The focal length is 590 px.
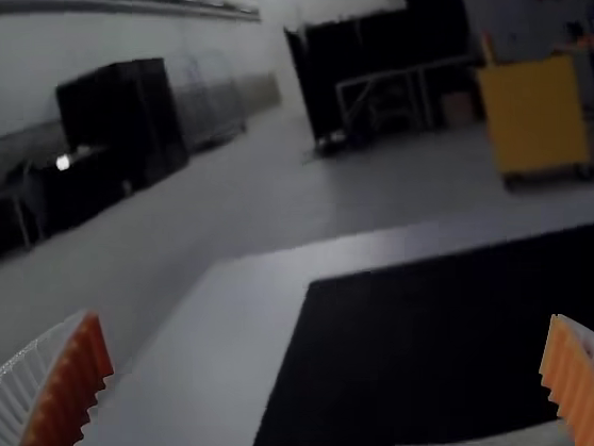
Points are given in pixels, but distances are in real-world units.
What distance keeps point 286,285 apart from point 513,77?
10.709 ft

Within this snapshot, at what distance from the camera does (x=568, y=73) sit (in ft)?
11.575

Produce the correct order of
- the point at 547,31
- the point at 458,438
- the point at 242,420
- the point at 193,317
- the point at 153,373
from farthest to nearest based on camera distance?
the point at 547,31 → the point at 193,317 → the point at 153,373 → the point at 242,420 → the point at 458,438

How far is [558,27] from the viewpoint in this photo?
5.099m

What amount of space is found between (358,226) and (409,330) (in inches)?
124.71

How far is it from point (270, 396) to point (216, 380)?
4.36 inches

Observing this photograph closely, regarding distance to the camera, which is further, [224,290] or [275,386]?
[224,290]

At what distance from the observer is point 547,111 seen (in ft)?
12.100

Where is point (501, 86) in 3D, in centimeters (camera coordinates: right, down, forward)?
(139.1, -94.0, 372.7)

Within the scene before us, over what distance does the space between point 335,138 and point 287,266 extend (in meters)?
5.859

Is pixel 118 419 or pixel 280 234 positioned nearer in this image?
pixel 118 419

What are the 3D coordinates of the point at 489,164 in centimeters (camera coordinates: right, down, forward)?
(158.6, -49.0, 465.1)

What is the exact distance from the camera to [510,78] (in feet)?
12.083

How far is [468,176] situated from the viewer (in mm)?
4443

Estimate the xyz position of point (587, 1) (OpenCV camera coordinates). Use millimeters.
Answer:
(2883, -2259, 4862)

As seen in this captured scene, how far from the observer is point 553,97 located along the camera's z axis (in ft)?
11.929

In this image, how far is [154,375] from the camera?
767 millimetres

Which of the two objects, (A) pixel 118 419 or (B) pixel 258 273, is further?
(B) pixel 258 273

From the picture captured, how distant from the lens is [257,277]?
106.9 centimetres

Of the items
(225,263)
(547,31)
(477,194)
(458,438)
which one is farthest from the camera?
(547,31)

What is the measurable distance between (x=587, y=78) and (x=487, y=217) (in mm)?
4973

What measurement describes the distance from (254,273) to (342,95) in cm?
575.1

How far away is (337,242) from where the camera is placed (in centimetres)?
114.7
